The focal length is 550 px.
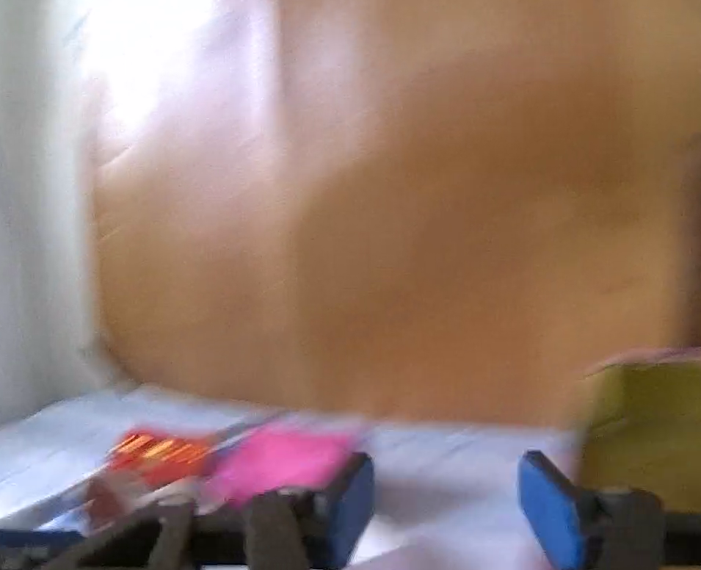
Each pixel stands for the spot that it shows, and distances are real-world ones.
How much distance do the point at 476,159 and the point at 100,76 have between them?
0.51 metres

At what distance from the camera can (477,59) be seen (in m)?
0.40

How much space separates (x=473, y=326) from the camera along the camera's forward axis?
17.77 inches

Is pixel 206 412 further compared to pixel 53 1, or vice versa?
pixel 53 1

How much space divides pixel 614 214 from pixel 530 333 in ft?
0.40

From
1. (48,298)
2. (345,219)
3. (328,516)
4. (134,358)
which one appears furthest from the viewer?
(48,298)

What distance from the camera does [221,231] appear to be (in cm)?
54.9

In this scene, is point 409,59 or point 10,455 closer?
point 409,59

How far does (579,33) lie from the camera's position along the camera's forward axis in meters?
0.36

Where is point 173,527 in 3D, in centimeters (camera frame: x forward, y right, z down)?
(8.0, -3.0, 3.8)

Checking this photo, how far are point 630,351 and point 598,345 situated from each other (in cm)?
2.7

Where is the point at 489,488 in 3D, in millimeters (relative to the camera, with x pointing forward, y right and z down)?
(345, 93, 138)

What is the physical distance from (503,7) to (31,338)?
0.81m

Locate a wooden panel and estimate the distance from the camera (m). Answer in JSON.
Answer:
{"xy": [396, 163], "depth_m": 0.448}

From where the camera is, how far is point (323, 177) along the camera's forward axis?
1.581ft

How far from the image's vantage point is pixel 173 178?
0.57m

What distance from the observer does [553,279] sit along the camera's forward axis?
16.30 inches

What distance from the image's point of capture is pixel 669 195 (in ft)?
1.17
